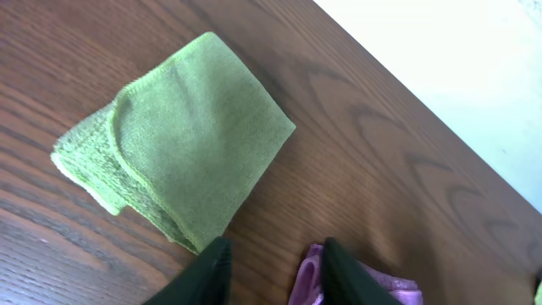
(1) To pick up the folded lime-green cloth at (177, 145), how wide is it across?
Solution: Just about 5.9 in.
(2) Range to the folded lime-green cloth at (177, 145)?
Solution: 7.5 in, roughly.
